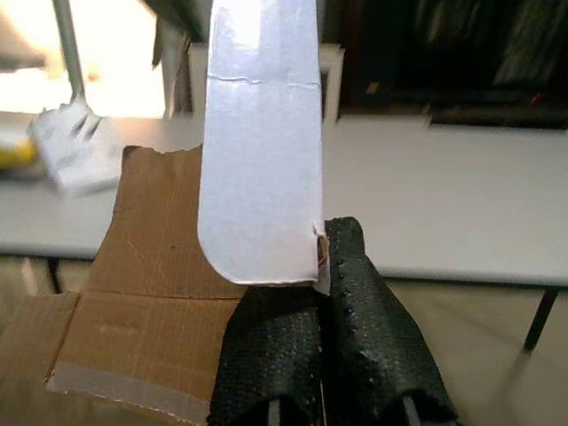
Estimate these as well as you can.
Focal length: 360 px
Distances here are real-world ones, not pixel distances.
A straight line from point 274,209 to point 166,354 would be 7.1 cm long.
Between point 253,163 and point 166,354, the one closer to the camera is point 253,163.
The camera's distance to point 227,53 comes out to 8.5 cm.
